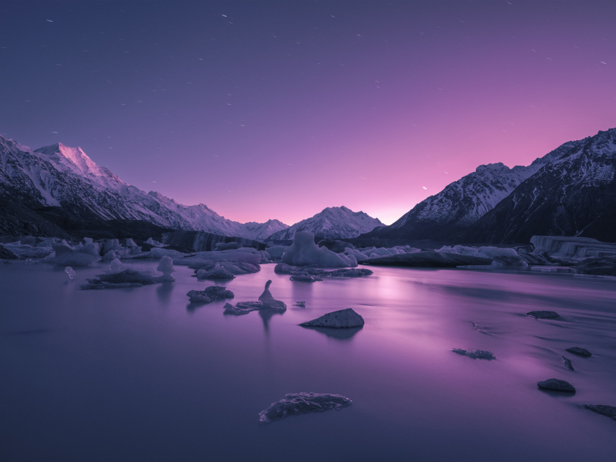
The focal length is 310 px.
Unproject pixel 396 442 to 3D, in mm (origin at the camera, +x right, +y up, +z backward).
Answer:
(478, -1150, -1670)

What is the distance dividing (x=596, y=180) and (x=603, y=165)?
445 centimetres

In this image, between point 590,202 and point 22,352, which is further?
point 590,202

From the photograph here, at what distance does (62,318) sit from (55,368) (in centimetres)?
233

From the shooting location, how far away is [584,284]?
11.1m

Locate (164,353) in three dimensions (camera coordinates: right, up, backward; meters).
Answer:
(-1.43, -1.22, -3.03)

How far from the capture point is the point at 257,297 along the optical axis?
6.76m

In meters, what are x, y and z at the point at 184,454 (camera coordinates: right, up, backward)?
(-0.62, -1.13, -1.55)

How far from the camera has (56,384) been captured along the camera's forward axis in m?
2.28

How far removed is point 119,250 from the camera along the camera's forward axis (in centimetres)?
2272

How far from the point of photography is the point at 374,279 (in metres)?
12.0

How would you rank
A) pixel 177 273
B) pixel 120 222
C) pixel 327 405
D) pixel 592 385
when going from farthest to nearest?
1. pixel 120 222
2. pixel 177 273
3. pixel 592 385
4. pixel 327 405

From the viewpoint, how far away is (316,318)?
174 inches

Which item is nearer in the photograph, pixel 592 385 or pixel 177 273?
pixel 592 385

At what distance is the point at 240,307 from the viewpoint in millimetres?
5341

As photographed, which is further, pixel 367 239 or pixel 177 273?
pixel 367 239

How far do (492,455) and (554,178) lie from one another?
81881 mm

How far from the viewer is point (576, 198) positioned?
55.8 meters

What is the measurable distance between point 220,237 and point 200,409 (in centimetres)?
2998

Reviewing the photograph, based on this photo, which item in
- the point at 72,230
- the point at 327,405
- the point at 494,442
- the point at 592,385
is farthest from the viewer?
the point at 72,230

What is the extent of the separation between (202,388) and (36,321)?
3554mm

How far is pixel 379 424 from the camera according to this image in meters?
1.84

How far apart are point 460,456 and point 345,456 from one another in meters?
0.59
